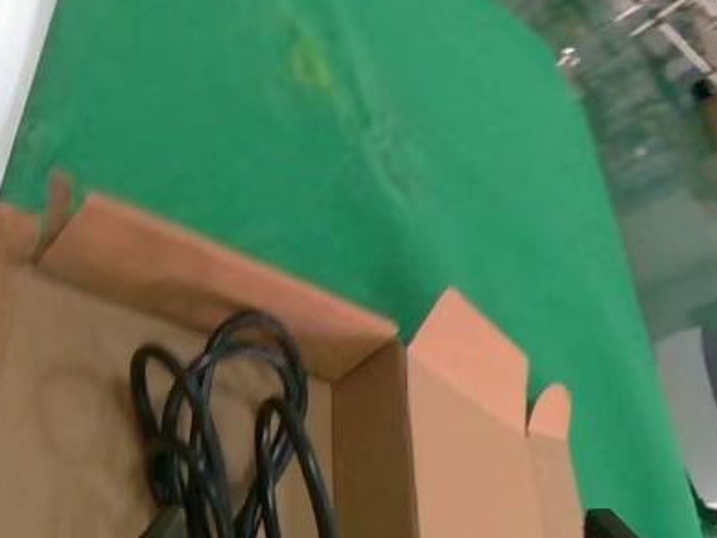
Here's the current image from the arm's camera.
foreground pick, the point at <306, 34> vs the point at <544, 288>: the point at <306, 34>
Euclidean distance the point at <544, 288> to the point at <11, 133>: 17 in
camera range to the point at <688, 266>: 128 in
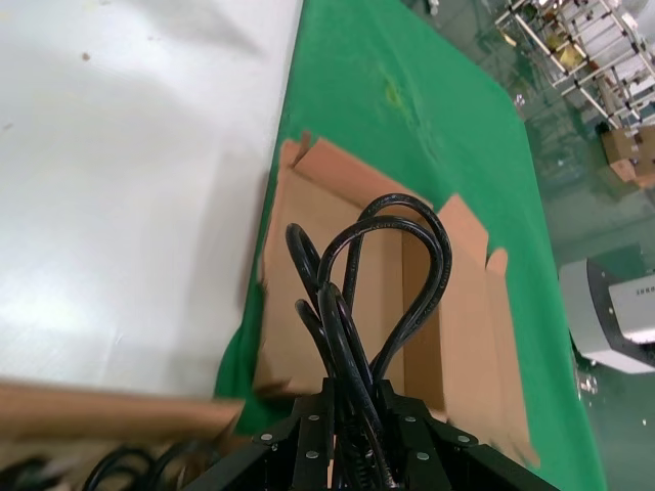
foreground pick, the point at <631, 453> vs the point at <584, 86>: the point at <631, 453>
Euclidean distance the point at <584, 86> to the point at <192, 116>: 199 in
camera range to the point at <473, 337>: 20 in
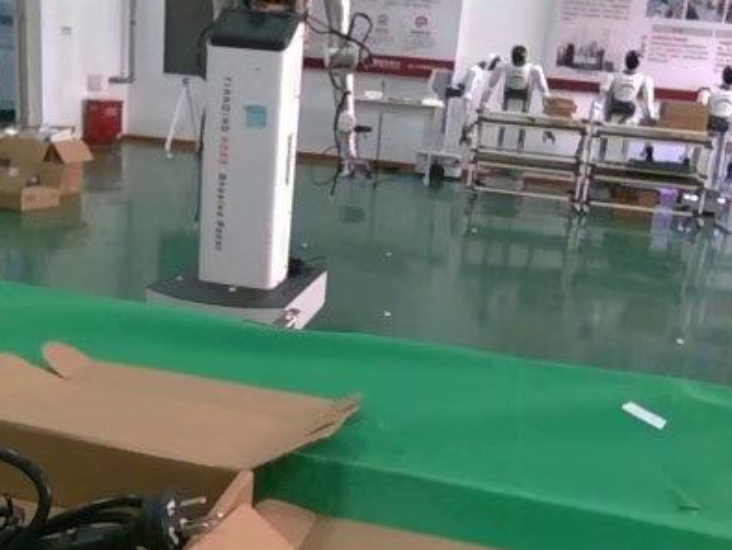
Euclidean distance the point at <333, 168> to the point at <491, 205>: 59 in
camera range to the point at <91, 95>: 268 in
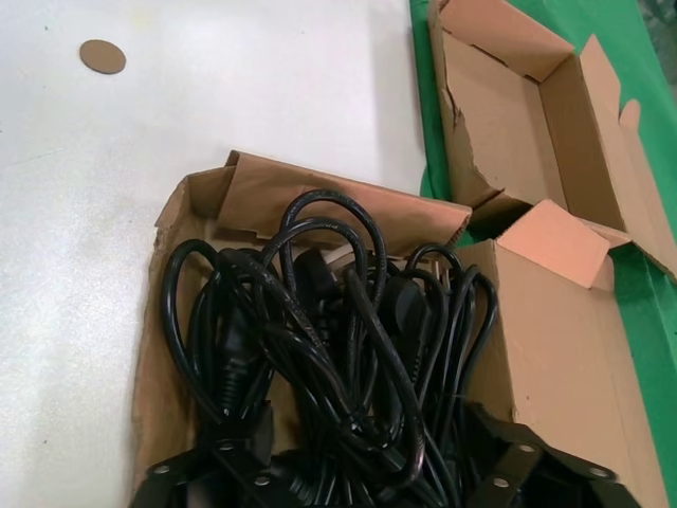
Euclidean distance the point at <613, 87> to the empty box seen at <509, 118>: 9 in
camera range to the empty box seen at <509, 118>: 18 in
